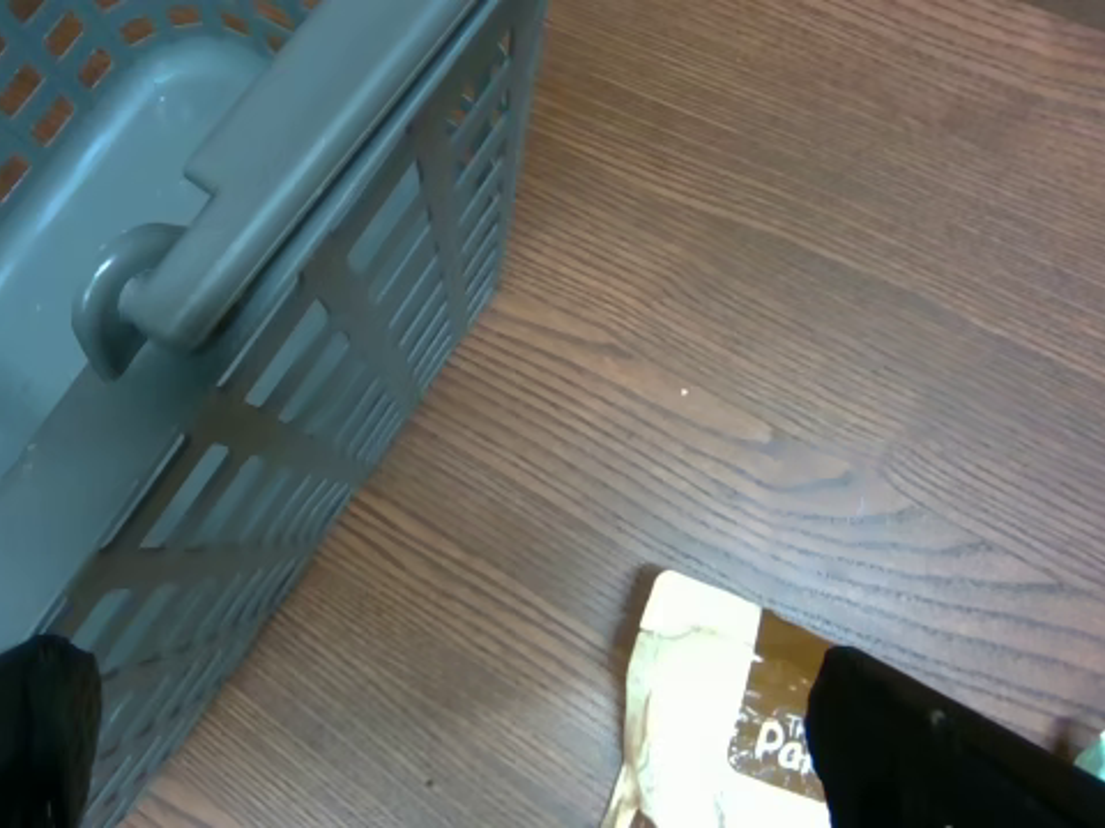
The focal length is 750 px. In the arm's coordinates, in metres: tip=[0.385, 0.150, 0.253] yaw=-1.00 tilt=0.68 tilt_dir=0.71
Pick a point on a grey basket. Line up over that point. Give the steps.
Grey basket: at (51, 346)
Going straight down, the gripper lands at: (503, 609)
Offset right in the image ≈ -0.225 m
Offset up in the image ≈ 0.127 m
Image right, in the arm's axes = (cos(yaw), sin(yaw)) = (cos(-1.00), sin(-1.00)) = (0.540, -0.841)
Image up, in the arm's axes = (-sin(yaw), cos(yaw)) = (0.841, 0.540)
Move = offset right × image right + offset up × image up = -0.225 × (0.540, -0.841) + 0.127 × (0.841, 0.540) = (-0.015, 0.258) m
New position = tip + move = (0.385, 0.150) + (-0.015, 0.258) = (0.370, 0.408) m
Distance to move = √((-0.015)² + 0.258²) = 0.258 m
Lined up to begin with (within 0.02 m)? 0.258 ≥ 0.02, so no
